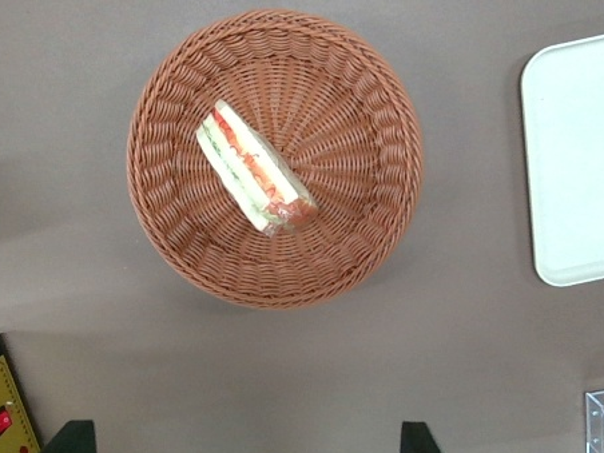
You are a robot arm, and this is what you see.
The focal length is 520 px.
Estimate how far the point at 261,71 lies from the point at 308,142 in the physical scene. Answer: approximately 0.085 metres
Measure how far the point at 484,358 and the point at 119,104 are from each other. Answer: approximately 0.517 metres
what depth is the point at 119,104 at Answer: approximately 0.555 metres
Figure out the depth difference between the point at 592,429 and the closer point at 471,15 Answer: approximately 0.114 metres
